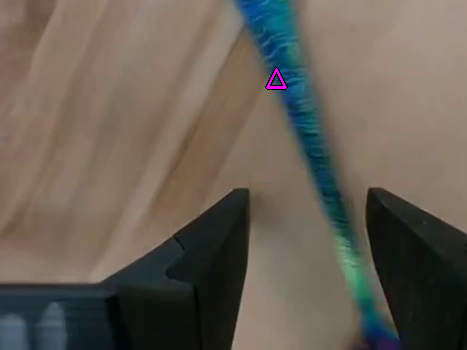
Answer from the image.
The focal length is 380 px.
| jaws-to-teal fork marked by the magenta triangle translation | left: 0.4 inches / up: 1.3 inches / forward: 0.5 inches |
